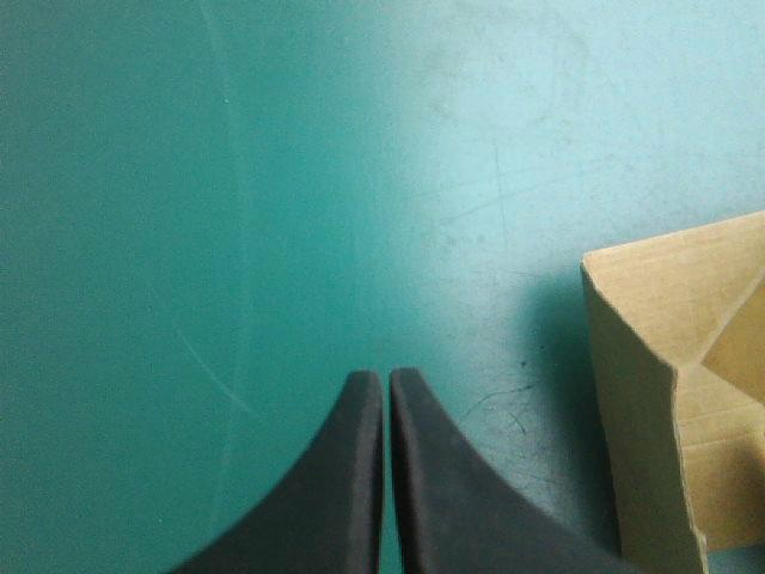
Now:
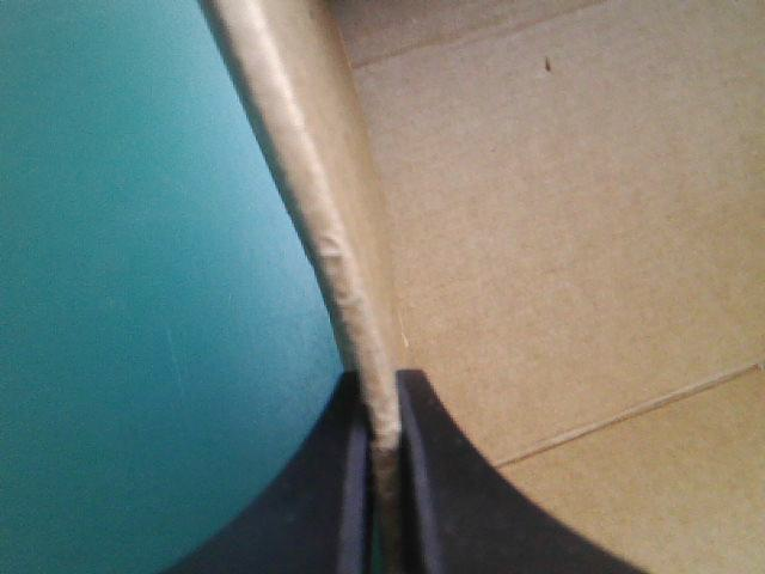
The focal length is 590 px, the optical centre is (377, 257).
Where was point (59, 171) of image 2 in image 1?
out of view
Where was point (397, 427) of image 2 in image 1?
moved
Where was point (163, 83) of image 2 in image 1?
out of view
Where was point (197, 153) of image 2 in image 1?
out of view
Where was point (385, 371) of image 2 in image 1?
moved
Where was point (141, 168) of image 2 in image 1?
out of view
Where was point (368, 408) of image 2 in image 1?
on the gripper
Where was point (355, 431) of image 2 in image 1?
on the gripper
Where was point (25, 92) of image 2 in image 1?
out of view
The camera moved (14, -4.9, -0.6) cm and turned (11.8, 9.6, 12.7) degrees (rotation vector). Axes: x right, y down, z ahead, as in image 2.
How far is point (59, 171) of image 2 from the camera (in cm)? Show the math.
Same point in image 1: out of view, so can't triangulate
Depth ≈ 39.4 cm
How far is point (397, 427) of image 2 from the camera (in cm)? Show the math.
Same point in image 1: it moved, so can't triangulate
Depth ≈ 9.7 cm
